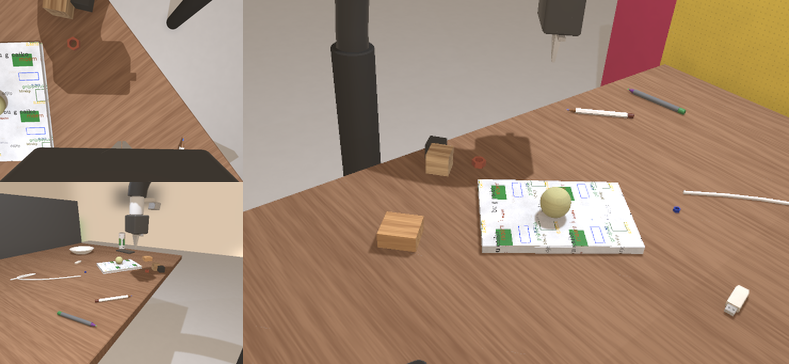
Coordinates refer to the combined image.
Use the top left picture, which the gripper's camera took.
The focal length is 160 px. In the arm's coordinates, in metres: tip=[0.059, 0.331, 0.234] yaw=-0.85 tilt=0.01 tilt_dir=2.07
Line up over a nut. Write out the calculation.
Nut: pixel (70, 41)
Where the gripper would land: (123, 106)
Error right in the picture ≈ -0.092 m
Error up in the picture ≈ 0.111 m
Picture right, in the arm's axes = (cos(yaw), sin(yaw)) = (cos(-0.85), sin(-0.85)) = (0.660, -0.751)
Picture up, in the arm's axes = (-sin(yaw), cos(yaw)) = (0.751, 0.660)
Move = error right × picture right + error up × picture up = -0.092 × (0.660, -0.751) + 0.111 × (0.751, 0.660) = (0.023, 0.142) m
Target = tip + move = (0.059, 0.331) + (0.023, 0.142) = (0.082, 0.473) m
Length of the move = √(0.023² + 0.142²) = 0.144 m
Already lined up (within 0.02 m)? 0.144 ≥ 0.02, so no
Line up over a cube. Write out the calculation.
Cube: pixel (59, 8)
Where the gripper would land: (123, 106)
Error right in the picture ≈ -0.096 m
Error up in the picture ≈ 0.154 m
Picture right, in the arm's axes = (cos(yaw), sin(yaw)) = (cos(-0.85), sin(-0.85)) = (0.660, -0.751)
Picture up, in the arm's axes = (-sin(yaw), cos(yaw)) = (0.751, 0.660)
Move = error right × picture right + error up × picture up = -0.096 × (0.660, -0.751) + 0.154 × (0.751, 0.660) = (0.052, 0.174) m
Target = tip + move = (0.059, 0.331) + (0.052, 0.174) = (0.111, 0.505) m
Length of the move = √(0.052² + 0.174²) = 0.182 m
Already lined up (within 0.02 m)? 0.182 ≥ 0.02, so no
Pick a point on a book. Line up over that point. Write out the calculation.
Book: pixel (21, 101)
Where the gripper would land: (123, 106)
Error right in the picture ≈ -0.181 m
Error up in the picture ≈ 0.007 m
Picture right, in the arm's axes = (cos(yaw), sin(yaw)) = (cos(-0.85), sin(-0.85)) = (0.660, -0.751)
Picture up, in the arm's axes = (-sin(yaw), cos(yaw)) = (0.751, 0.660)
Move = error right × picture right + error up × picture up = -0.181 × (0.660, -0.751) + 0.007 × (0.751, 0.660) = (-0.114, 0.141) m
Target = tip + move = (0.059, 0.331) + (-0.114, 0.141) = (-0.055, 0.472) m
Length of the move = √((-0.114)² + 0.141²) = 0.181 m
Already lined up (within 0.02 m)? 0.181 ≥ 0.02, so no
